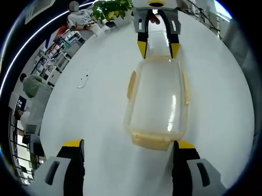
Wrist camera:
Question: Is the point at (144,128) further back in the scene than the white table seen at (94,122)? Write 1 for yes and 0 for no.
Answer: 0

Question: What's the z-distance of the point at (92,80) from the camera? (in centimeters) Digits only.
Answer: 27.0

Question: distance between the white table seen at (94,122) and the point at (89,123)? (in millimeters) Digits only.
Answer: 17

